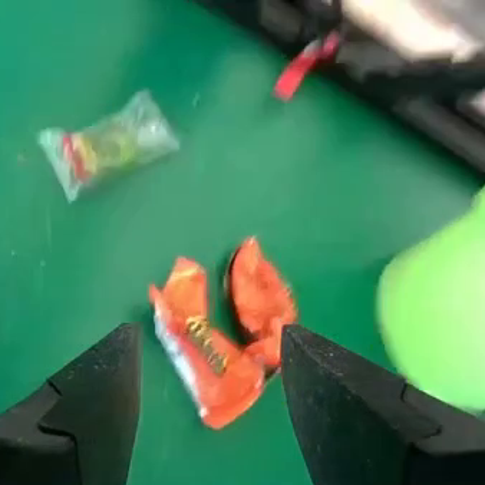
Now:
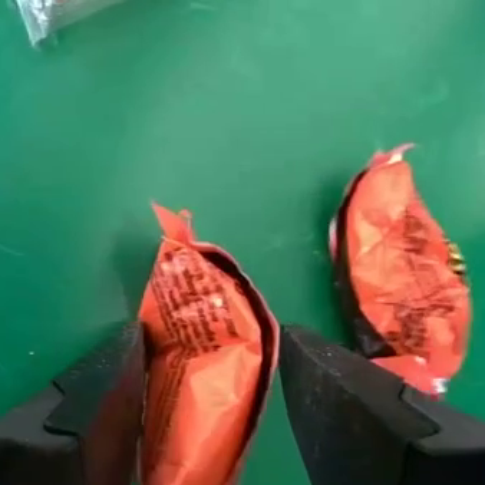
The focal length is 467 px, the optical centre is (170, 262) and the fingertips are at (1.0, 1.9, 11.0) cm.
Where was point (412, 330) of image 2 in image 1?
[265, 327]
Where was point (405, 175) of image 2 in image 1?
[256, 250]
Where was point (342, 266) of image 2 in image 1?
[230, 298]
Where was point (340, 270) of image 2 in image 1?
[230, 300]
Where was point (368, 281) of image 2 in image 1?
[243, 305]
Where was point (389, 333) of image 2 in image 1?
[255, 330]
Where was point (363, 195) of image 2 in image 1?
[239, 261]
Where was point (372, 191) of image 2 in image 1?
[242, 259]
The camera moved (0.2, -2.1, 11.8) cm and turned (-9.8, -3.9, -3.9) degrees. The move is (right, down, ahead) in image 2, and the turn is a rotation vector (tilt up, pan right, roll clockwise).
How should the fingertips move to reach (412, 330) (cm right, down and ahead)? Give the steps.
Same point in image 1: (265, 327)
Lens distortion: small
Without the rotation = (265, 327) rotated by (9.8, 3.9, 3.9) degrees = (296, 255)
Parallax in x = 296 − 412 = -116 px
Pixels from centre = 296 − 170 = 126 px
Depth = (focal length × move right − pixels from centre × move ahead) / parallax = (467 × 0.2 − 126 × 11.8) / (-116) = (93.4 − 1486.8) / (-116) = -1393.4 / (-116) = 12.0 cm
Right of the camera = (x − centre x) × depth / focal length = (412 − 170) × 12.0 / 467 = 6.2 cm
Down from the camera = (y − centre y) × depth / focal length = (330 − 262) × 12.0 / 467 = 1.7 cm
From the fingertips = (right, down, depth) − fingertips = (6.2, 1.7, 12.0) − (1.0, 1.9, 11.0) = (5.2, -0.2, 1.0) cm
Would closing now pinch that exact spot? no
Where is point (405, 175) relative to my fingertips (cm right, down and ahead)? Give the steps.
Same point in image 1: (256, 250)
Lens distortion: small
Without the rotation = (256, 250) rotated by (9.8, 3.9, 3.9) degrees = (295, 175)
Parallax in x = 295 − 405 = -110 px
Pixels from centre = 295 − 170 = 125 px
Depth = (focal length × move right − pixels from centre × move ahead) / parallax = (467 × 0.2 − 125 × 11.8) / (-110) = (93.4 − 1475) / (-110) = -1381.6 / (-110) = 12.6 cm
Right of the camera = (x − centre x) × depth / focal length = (405 − 170) × 12.6 / 467 = 6.3 cm
Down from the camera = (y − centre y) × depth / focal length = (175 − 262) × 12.6 / 467 = -2.3 cm
From the fingertips = (right, down, depth) − fingertips = (6.3, -2.3, 12.6) − (1.0, 1.9, 11.0) = (5.3, -4.2, 1.6) cm
Would closing now pinch that exact spot? no
